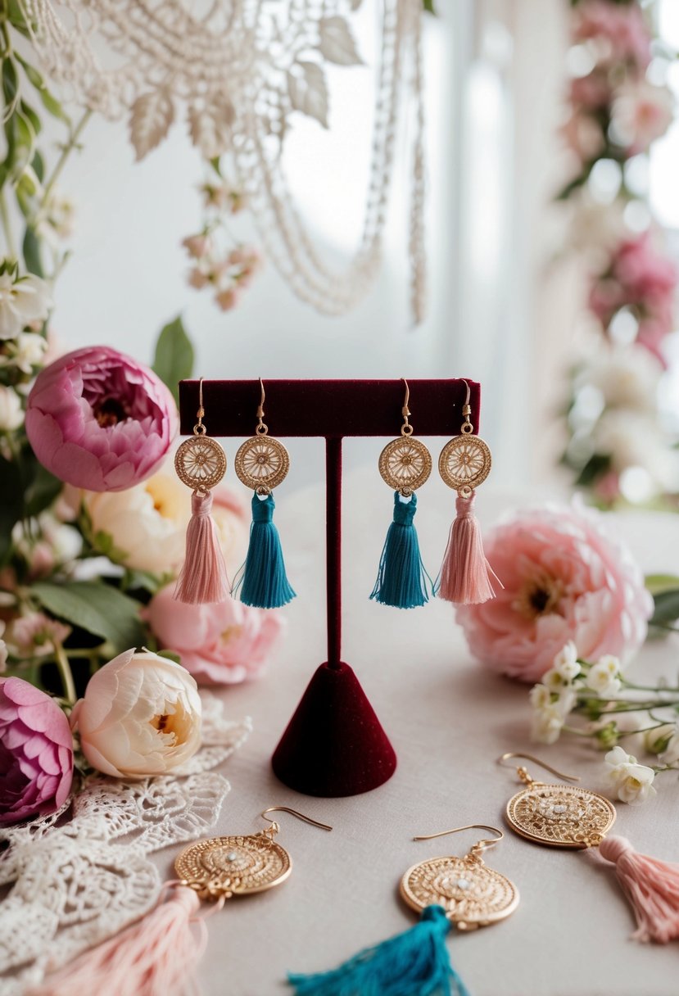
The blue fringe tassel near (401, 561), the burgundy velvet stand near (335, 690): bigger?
burgundy velvet stand

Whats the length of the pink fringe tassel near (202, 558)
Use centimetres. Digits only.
3.7

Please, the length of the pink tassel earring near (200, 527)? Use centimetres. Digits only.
7.4

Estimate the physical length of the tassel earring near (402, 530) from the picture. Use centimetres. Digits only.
7.6

